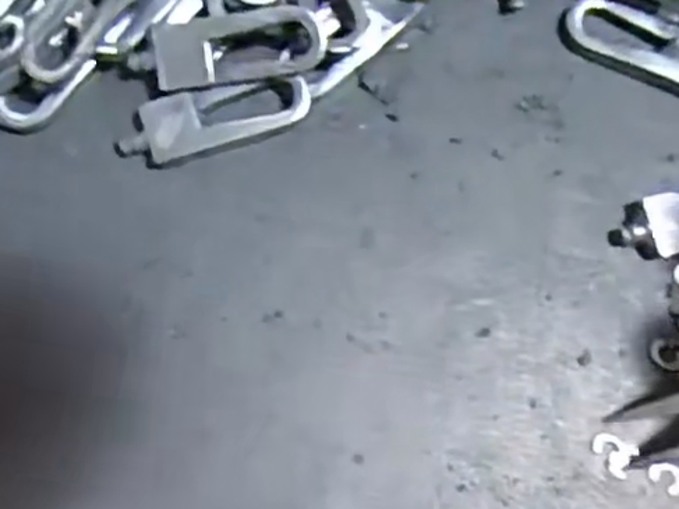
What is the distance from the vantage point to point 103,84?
19.6 cm

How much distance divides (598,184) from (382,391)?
72 mm

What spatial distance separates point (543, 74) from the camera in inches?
8.21

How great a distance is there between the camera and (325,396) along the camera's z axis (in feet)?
0.622

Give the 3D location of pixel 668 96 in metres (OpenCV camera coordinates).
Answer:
(0.080, -0.038, 0.208)

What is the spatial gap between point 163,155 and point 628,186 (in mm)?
111

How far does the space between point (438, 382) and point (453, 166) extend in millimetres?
52

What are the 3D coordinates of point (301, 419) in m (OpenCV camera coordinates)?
(-0.009, 0.038, 0.189)

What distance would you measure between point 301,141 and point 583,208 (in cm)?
6.9

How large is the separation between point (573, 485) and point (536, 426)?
0.052ft

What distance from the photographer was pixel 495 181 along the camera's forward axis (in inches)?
7.93

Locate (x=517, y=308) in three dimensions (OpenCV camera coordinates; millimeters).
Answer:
(42, 13, 196)

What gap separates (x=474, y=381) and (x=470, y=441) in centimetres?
1.4

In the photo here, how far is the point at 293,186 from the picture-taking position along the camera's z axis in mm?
197

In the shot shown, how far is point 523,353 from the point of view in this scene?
0.194 metres

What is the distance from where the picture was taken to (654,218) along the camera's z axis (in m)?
0.201

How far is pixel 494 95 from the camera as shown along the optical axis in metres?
0.206

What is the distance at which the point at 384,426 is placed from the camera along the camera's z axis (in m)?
0.189
